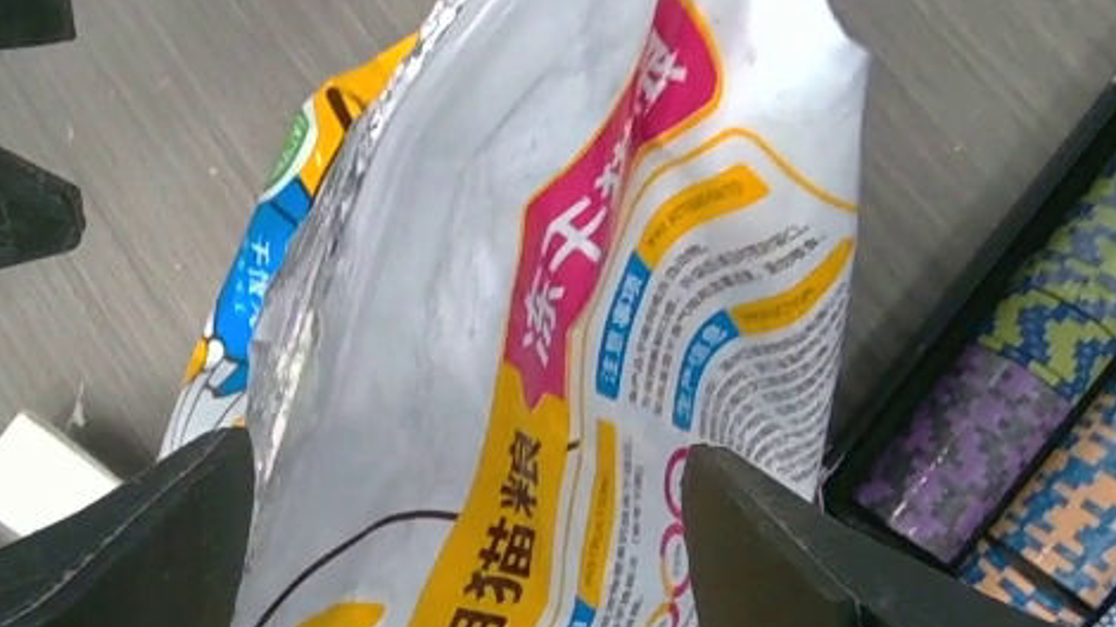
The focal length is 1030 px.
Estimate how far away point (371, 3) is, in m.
0.450
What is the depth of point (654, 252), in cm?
21.4
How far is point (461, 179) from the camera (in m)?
0.173
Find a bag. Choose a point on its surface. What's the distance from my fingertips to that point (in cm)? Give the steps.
Where the fingertips would meet: pixel (456, 456), depth: about 14.9 cm
Bag: pixel (552, 312), depth: about 19.4 cm
Forward = object depth - fingertip depth = 19.4 - 14.9 = 4.5 cm
Right of the fingertips: about 1.7 cm
Down from the fingertips: about -2.2 cm
Straight-line distance = sqrt(forward^2 + right^2 + down^2) = sqrt(4.5^2 + 1.7^2 + (-2.2)^2) = 5.3 cm
